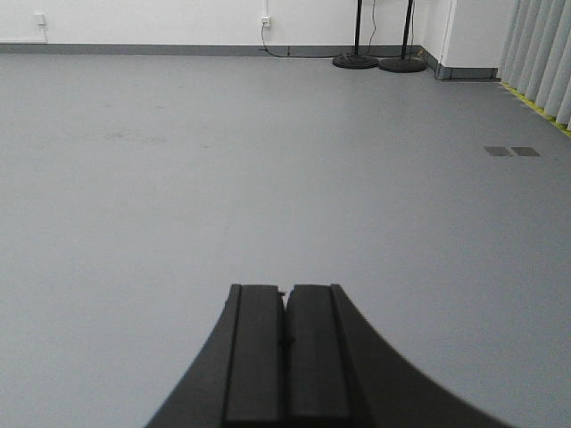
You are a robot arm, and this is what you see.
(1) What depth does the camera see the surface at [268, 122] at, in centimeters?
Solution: 260.0
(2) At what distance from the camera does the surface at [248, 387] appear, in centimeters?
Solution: 10.5
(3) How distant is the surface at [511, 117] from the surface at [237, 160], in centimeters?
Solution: 168.3
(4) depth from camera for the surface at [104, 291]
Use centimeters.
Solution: 138.0
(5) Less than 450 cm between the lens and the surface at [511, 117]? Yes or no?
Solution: Yes
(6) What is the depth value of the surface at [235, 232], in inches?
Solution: 64.7
